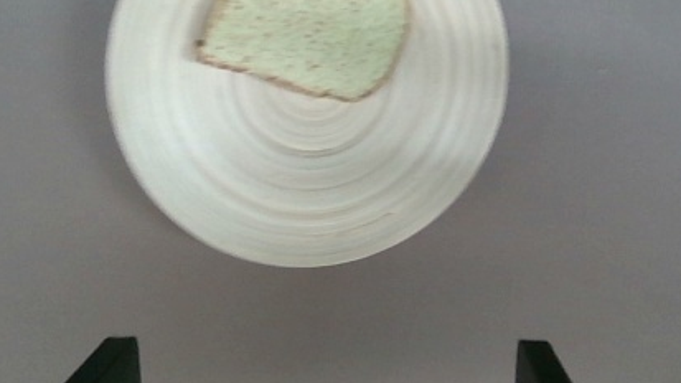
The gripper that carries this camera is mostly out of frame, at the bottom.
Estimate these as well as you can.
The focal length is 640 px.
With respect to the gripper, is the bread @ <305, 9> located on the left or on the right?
left
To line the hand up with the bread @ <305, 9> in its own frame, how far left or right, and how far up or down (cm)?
It's 3.6 cm to the left and 12.7 cm up.
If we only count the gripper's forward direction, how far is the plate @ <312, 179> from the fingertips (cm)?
Estimated 35.7 cm.
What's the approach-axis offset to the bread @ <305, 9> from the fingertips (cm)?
I'd say 31.5 cm.
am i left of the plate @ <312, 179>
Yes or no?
No
